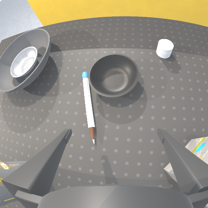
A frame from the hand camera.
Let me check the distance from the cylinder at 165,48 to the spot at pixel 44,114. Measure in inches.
~10.1 in
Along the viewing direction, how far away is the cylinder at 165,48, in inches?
~8.4 in
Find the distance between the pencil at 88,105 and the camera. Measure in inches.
~8.7 in
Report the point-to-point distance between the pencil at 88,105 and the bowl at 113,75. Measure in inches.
~2.8 in
